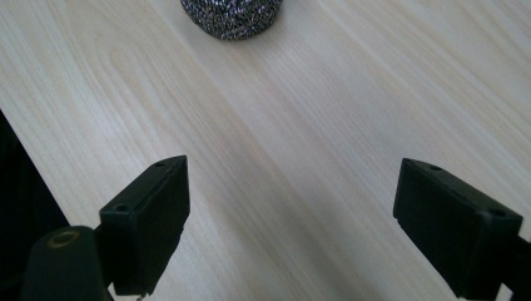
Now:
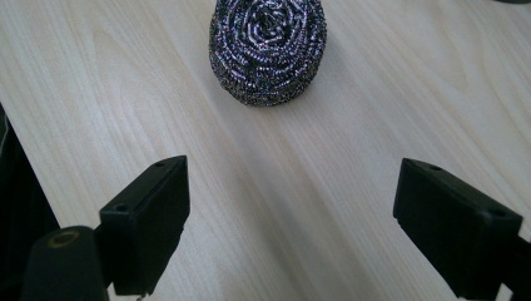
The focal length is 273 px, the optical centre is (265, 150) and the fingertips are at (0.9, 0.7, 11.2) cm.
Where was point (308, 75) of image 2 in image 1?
[278, 0]
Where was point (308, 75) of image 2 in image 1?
[278, 0]
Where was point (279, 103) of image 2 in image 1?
[253, 35]
